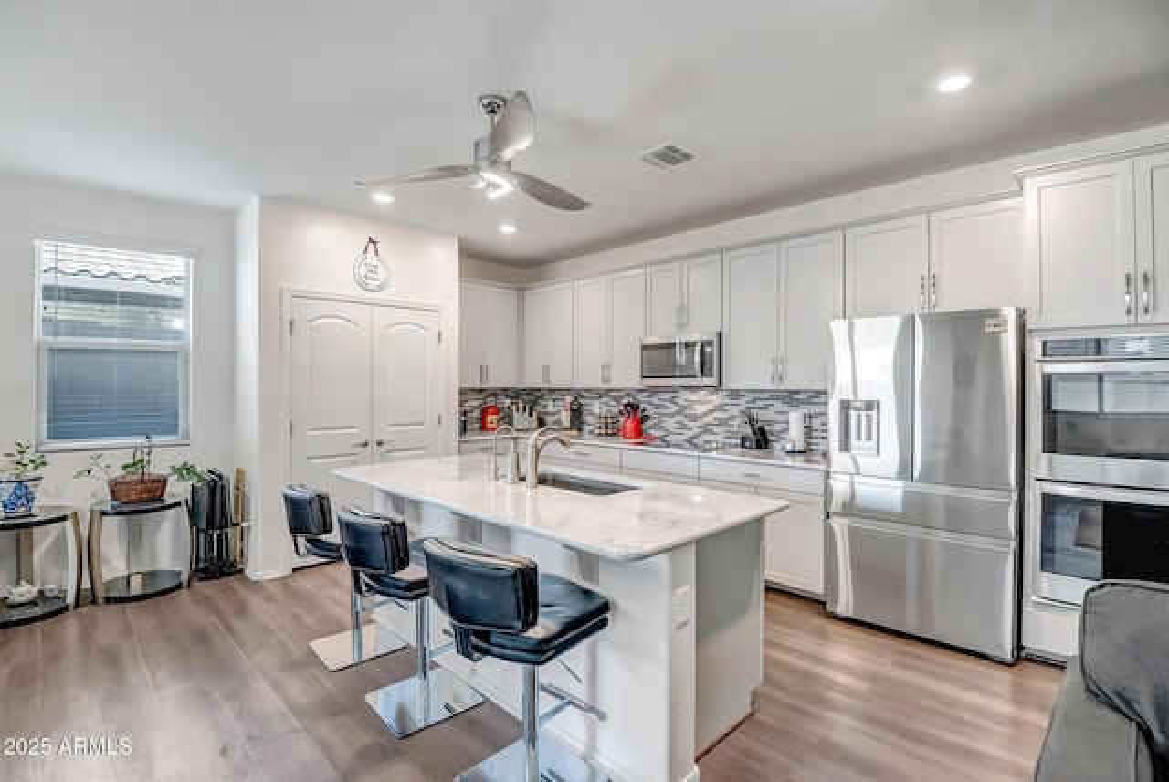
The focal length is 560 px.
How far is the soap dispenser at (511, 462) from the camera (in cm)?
271.3
